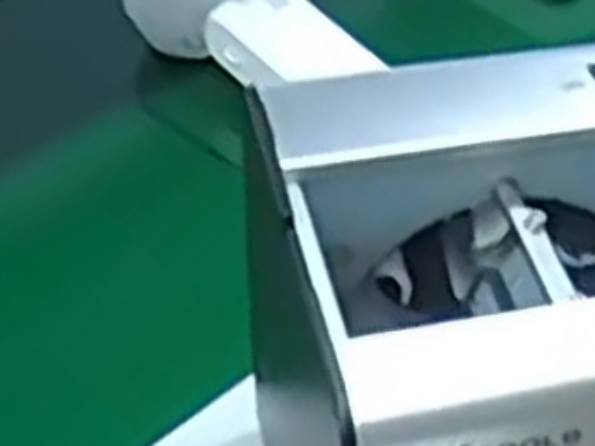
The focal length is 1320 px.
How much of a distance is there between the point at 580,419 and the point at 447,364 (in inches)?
1.29

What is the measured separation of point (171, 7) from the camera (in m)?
0.613

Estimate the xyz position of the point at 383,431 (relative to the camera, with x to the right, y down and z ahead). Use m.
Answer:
(0.018, 0.043, 0.270)

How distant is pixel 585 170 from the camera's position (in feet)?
1.155

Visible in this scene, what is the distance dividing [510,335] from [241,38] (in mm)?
332

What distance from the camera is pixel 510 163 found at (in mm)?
345

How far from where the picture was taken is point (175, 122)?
1.998ft

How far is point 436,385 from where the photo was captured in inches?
10.78

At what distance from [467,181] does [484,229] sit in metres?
0.022

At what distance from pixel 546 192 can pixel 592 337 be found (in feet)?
0.255

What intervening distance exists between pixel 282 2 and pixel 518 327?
34.3 cm

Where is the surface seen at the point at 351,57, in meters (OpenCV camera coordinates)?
(0.024, -0.073, 0.588)

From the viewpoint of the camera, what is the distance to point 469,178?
1.134ft

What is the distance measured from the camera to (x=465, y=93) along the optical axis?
34.9 cm

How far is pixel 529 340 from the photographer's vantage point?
282mm

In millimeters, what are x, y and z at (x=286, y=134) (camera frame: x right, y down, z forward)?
(-3, -22, 332)

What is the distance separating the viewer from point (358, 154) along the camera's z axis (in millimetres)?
329
